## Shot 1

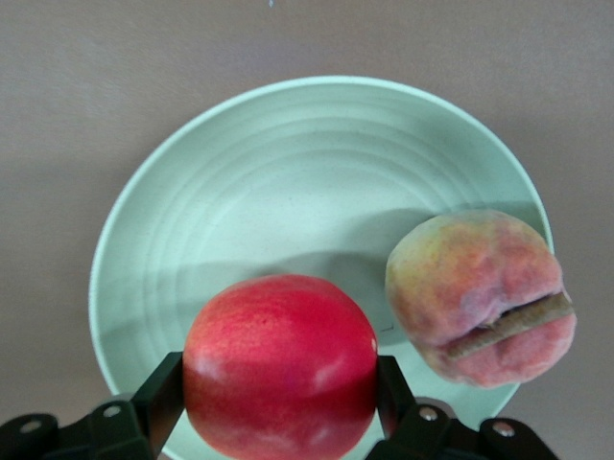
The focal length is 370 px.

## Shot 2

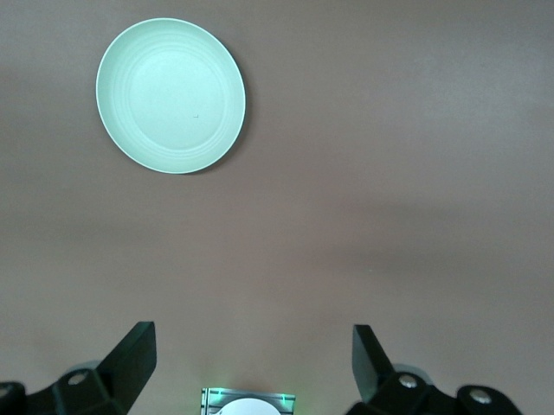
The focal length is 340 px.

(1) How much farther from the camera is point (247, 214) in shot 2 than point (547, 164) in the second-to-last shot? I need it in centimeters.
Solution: 37.8cm
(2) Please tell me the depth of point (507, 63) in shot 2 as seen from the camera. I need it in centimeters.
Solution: 51.3cm
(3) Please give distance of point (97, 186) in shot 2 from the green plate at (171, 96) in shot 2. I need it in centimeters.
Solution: 20.1cm
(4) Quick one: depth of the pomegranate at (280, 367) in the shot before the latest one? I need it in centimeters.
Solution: 12.7cm
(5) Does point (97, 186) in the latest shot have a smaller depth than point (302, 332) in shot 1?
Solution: nope
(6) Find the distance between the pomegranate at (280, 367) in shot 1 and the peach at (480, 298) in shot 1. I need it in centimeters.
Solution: 8.0cm
